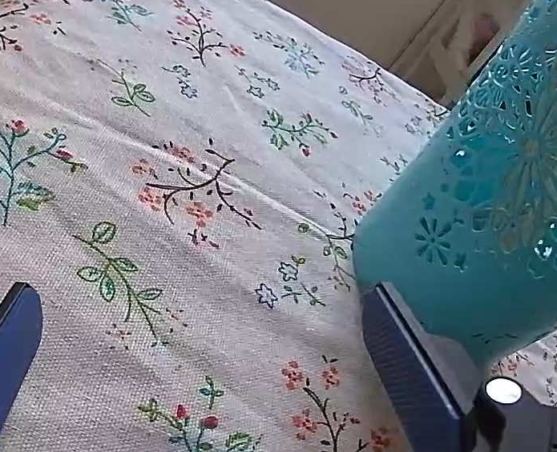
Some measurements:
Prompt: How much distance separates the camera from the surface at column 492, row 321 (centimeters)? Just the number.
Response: 18

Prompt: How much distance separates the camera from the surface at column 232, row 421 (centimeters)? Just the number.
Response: 14

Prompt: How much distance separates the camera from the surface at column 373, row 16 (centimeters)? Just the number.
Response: 104

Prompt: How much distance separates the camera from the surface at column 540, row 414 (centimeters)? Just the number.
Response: 7

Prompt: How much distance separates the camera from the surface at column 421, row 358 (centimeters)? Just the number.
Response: 10

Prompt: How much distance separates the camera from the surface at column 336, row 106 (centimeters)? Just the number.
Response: 31

